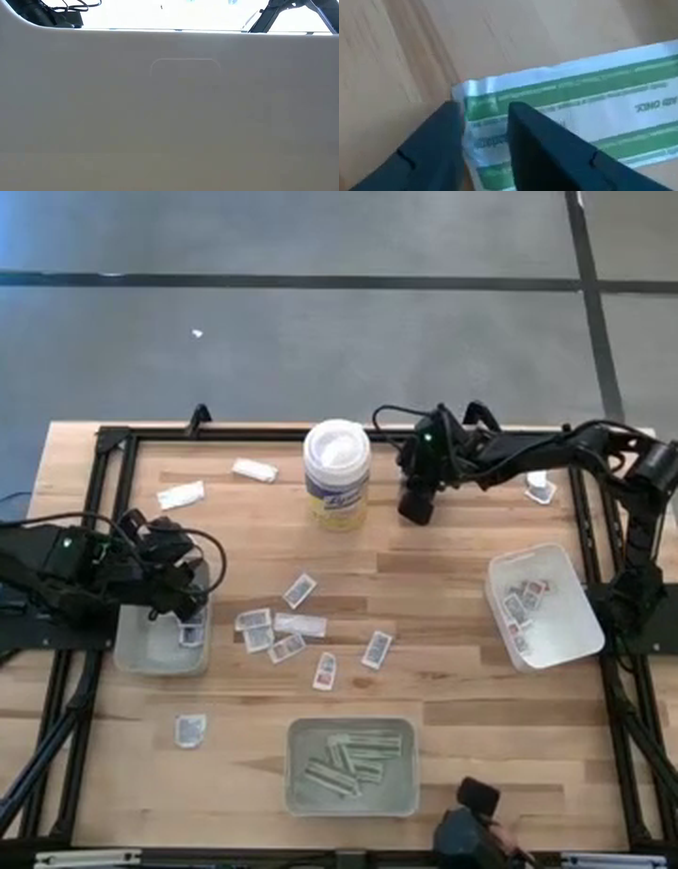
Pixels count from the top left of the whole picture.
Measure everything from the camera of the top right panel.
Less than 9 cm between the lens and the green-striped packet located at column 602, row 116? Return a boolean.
False
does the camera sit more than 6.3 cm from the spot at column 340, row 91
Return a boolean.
True
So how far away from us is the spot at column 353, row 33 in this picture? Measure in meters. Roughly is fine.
0.10 m
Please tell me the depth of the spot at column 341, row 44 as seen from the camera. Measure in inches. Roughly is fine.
4 in
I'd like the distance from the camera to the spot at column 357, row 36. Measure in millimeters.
97 mm
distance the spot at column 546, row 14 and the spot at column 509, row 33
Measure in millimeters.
13 mm
